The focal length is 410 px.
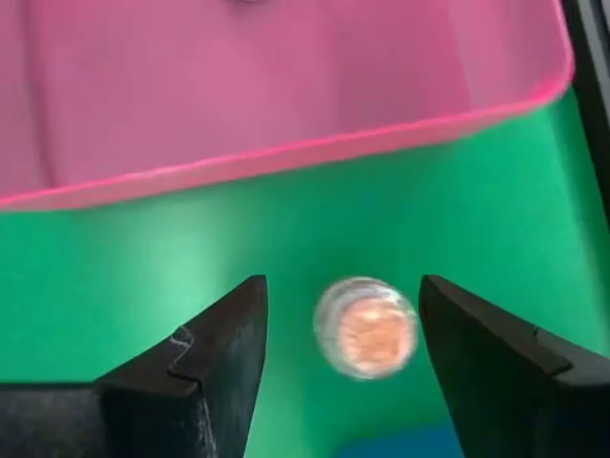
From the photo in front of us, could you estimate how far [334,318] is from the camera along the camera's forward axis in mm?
163

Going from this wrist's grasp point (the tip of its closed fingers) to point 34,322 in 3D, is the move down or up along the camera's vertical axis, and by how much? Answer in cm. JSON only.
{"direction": "down", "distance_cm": 3.0}

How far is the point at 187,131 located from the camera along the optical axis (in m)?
0.22

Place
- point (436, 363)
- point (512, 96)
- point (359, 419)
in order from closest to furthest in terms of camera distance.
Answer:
1. point (436, 363)
2. point (512, 96)
3. point (359, 419)

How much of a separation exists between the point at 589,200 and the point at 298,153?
168 millimetres

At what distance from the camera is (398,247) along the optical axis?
22.1 cm

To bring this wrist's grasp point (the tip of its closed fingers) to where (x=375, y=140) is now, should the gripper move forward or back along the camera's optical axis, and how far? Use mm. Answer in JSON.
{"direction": "forward", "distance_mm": 64}

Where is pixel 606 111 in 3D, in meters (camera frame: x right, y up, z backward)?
(0.159, 0.062, -0.213)

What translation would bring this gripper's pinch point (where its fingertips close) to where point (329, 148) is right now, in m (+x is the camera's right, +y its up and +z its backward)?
(-0.003, 0.051, -0.062)

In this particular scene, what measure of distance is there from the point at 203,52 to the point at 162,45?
0.02 metres

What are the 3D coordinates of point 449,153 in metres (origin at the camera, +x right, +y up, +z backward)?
(0.079, 0.041, -0.225)

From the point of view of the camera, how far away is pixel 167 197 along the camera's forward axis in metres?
0.22

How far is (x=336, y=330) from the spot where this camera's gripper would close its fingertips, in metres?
0.06

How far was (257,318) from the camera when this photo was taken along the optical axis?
0.09 m

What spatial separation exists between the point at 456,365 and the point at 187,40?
0.21 m

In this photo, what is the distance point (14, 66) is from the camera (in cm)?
21.7

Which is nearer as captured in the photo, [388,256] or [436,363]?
[436,363]

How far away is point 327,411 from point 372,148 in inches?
5.33

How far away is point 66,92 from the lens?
0.22 meters

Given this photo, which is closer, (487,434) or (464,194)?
(487,434)

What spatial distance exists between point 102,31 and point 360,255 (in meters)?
0.18

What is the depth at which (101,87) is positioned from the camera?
22.3 cm

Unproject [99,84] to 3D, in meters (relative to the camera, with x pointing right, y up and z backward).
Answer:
(-0.110, 0.077, -0.223)

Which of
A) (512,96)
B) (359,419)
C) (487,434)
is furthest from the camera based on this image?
(359,419)

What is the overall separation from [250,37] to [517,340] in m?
0.21

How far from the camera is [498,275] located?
0.722 ft

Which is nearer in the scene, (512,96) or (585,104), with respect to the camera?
(512,96)
